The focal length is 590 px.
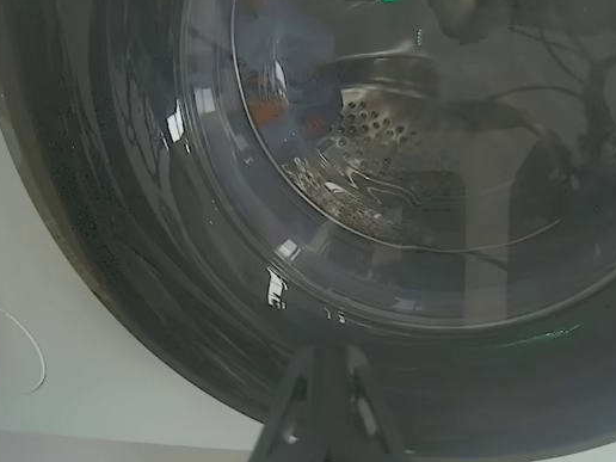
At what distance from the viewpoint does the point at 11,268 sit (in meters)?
0.443

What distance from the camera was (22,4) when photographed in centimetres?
30.2

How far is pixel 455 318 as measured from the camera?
14.47 inches

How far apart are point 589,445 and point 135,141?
13.02 inches

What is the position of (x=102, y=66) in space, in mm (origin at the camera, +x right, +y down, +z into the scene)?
(-108, -86, 318)

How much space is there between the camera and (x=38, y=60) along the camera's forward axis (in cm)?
31.6

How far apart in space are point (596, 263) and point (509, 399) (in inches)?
3.97

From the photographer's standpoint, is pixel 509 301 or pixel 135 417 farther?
pixel 135 417

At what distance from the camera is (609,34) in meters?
0.285

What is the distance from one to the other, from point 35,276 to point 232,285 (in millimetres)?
167

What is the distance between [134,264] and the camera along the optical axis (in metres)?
0.367

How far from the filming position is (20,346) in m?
0.485

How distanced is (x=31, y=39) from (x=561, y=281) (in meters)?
0.321

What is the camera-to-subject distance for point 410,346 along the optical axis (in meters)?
0.375

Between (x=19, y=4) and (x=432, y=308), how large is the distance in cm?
28.6

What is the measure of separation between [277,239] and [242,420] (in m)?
0.180

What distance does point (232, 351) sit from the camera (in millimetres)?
386

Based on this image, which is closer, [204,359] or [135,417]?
[204,359]

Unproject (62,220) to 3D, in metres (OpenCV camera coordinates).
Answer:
(-0.147, -0.006, 0.363)

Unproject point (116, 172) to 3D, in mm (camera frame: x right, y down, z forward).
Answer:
(-109, -33, 344)
